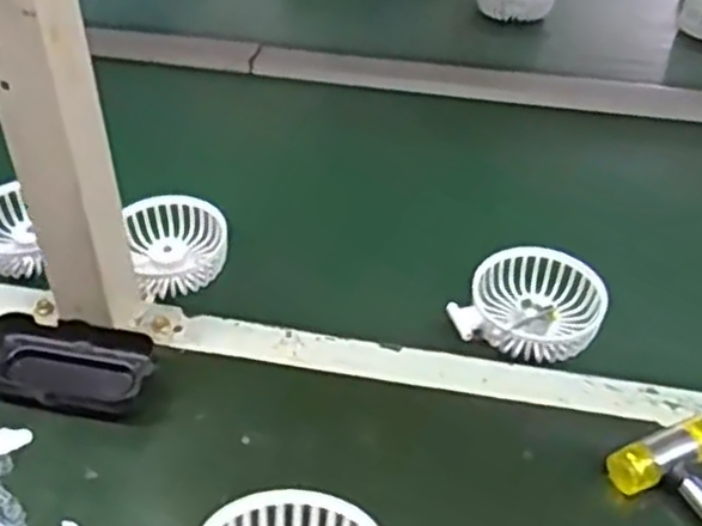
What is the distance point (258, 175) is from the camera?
80.2cm

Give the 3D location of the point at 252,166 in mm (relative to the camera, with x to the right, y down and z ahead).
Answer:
(-92, -90, 806)

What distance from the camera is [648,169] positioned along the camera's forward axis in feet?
2.721

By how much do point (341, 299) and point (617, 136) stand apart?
0.336m

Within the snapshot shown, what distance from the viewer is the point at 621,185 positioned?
0.821 meters

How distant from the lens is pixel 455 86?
0.883 metres

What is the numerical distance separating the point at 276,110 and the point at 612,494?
51.3cm

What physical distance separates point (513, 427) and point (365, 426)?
88 mm

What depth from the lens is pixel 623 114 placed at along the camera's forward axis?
0.860m

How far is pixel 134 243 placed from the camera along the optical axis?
651 millimetres

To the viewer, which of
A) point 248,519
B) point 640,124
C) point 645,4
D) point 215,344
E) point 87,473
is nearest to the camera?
point 248,519

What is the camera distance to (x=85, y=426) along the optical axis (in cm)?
51.2

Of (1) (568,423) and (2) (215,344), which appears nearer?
(1) (568,423)

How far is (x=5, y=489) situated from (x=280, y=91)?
19.92 inches

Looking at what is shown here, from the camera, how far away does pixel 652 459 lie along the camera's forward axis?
47.1 centimetres

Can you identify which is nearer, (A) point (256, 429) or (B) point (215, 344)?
(A) point (256, 429)

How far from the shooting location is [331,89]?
0.879 meters

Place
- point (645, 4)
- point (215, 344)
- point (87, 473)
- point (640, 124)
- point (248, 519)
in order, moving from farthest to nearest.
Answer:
1. point (645, 4)
2. point (640, 124)
3. point (215, 344)
4. point (87, 473)
5. point (248, 519)

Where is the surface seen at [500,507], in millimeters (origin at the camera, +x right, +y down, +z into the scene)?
(83, 136, 479)

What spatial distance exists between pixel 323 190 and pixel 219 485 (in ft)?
1.258

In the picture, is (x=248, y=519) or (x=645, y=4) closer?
(x=248, y=519)

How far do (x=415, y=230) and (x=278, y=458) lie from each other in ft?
1.135

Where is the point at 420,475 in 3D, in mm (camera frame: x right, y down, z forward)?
(39, 121, 490)
